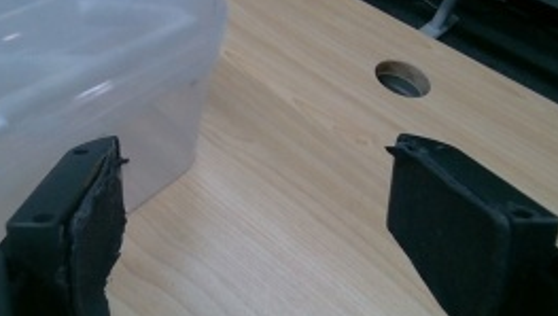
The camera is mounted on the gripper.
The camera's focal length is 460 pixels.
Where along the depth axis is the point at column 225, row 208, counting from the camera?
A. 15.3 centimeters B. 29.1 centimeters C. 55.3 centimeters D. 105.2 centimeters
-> B
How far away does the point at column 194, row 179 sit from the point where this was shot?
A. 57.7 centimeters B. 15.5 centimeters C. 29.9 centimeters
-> C
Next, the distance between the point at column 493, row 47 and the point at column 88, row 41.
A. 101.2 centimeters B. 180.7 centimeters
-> B
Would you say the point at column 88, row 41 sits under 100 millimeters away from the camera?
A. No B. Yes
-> A
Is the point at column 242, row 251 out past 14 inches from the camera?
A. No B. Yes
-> A
